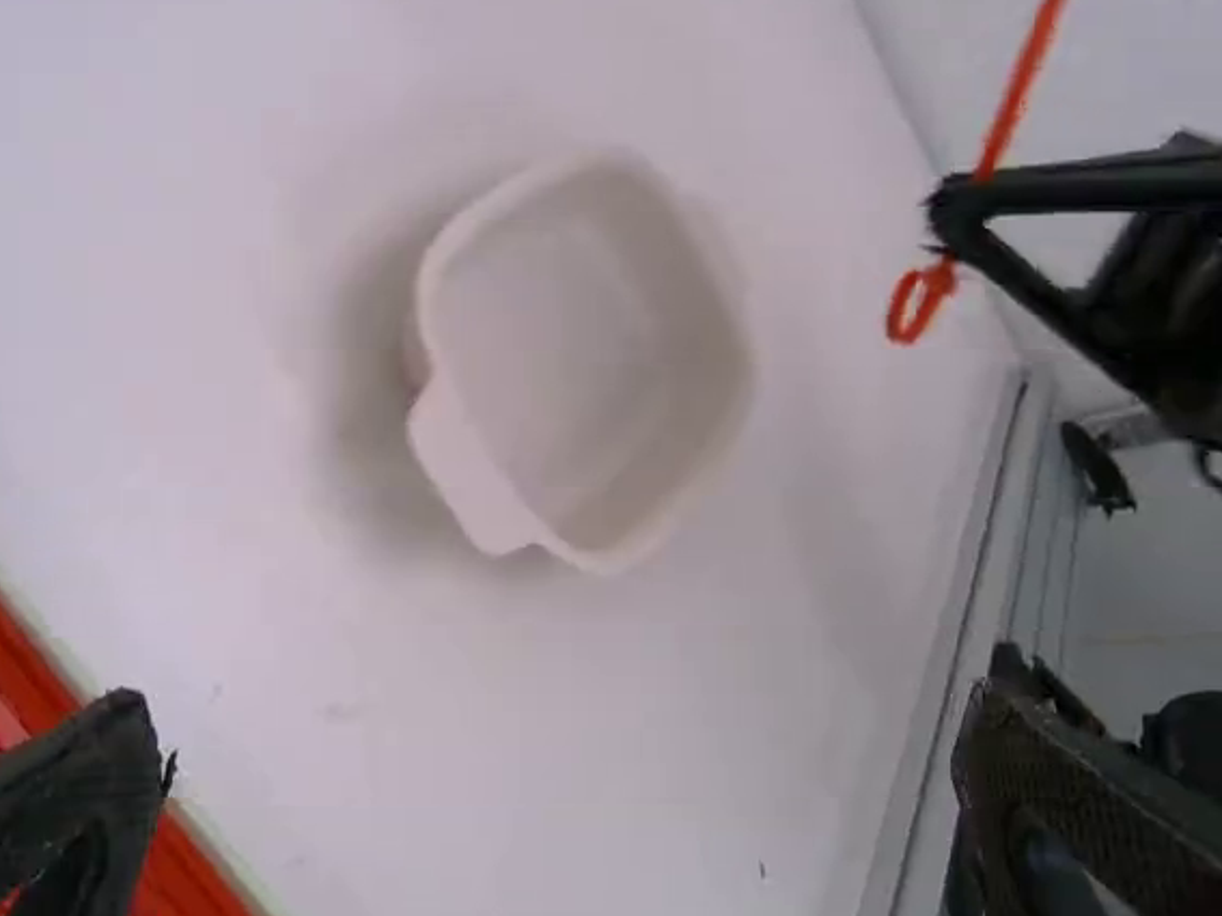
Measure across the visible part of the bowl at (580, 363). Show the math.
Physical size ≈ 14.6 cm
Opposite edges: (471, 203), (659, 525)
Apparent size = √((659 - 471)² + (525 - 203)²) = 373 px
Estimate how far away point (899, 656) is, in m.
0.534
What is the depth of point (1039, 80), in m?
0.782
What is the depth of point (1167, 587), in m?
0.931
